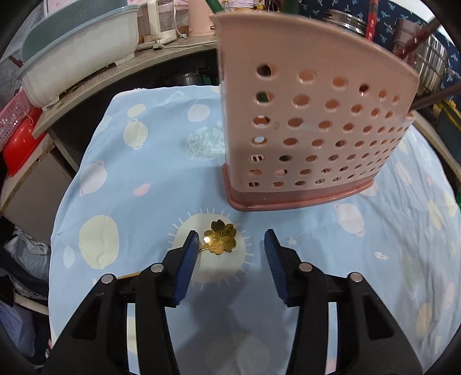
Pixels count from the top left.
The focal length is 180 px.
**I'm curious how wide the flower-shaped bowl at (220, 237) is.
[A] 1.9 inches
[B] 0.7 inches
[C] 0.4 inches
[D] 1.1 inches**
D

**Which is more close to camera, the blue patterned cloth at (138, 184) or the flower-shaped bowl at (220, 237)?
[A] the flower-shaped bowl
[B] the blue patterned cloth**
A

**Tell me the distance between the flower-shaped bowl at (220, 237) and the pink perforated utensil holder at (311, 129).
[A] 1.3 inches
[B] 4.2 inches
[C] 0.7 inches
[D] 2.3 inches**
B

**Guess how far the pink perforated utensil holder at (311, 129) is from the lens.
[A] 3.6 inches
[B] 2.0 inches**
A

